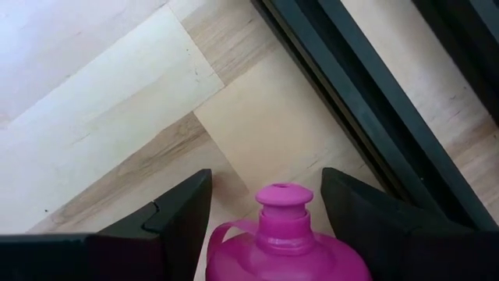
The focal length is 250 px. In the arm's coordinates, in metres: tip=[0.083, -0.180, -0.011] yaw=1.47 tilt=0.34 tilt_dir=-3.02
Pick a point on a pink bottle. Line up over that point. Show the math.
Pink bottle: at (281, 253)
Going straight down, the gripper lands at: (272, 183)
Gap right in the picture ≈ 0.002 m
Gap up in the picture ≈ -0.010 m
Picture right, in the arm's axes = (cos(yaw), sin(yaw)) = (cos(1.47), sin(1.47)) = (0.101, 0.995)
Picture up, in the arm's axes = (-sin(yaw), cos(yaw)) = (-0.995, 0.101)
Move = gap right × picture right + gap up × picture up = 0.002 × (0.101, 0.995) + (-0.010) × (-0.995, 0.101) = (0.010, 0.001) m
New position = tip + move = (0.083, -0.180) + (0.010, 0.001) = (0.093, -0.179) m
Distance to move = √(0.010² + 0.001²) = 0.010 m
Lined up before moving (within 0.02 m)? 0.010 < 0.02, so yes
